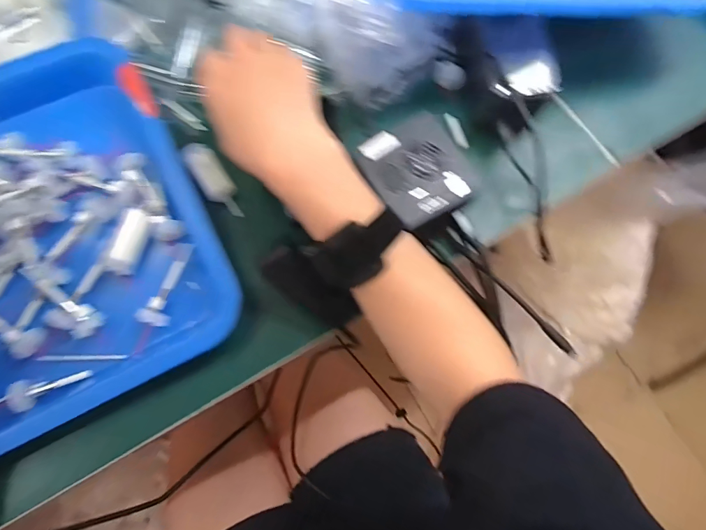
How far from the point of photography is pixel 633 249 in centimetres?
70.9

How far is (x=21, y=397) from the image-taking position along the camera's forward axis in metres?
0.273

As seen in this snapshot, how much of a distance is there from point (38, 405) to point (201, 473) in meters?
0.250

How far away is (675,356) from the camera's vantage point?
3.469ft

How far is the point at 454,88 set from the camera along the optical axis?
0.380m

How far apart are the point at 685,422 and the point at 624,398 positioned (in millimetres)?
198

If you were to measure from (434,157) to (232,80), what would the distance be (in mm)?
151

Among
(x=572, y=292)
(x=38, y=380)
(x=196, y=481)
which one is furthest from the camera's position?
(x=572, y=292)

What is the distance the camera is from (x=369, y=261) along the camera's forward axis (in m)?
0.247

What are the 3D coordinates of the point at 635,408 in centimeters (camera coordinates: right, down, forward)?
(71.0, 36.3, 110.8)

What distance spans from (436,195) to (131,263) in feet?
0.754

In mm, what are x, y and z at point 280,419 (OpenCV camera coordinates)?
(-88, 182, 491)

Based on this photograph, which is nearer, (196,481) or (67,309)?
(67,309)

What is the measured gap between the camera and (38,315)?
288 millimetres

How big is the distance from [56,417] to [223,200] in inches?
7.45

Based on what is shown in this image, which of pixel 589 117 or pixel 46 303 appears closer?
pixel 46 303

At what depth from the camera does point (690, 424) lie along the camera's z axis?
114.7cm

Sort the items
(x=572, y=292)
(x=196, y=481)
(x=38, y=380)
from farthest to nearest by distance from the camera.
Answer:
(x=572, y=292) → (x=196, y=481) → (x=38, y=380)

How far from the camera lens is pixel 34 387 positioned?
0.908 feet

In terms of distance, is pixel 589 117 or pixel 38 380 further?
pixel 589 117

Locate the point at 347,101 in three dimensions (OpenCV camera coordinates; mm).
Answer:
(-6, -139, 356)

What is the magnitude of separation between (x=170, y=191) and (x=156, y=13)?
0.191 m

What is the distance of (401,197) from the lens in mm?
299
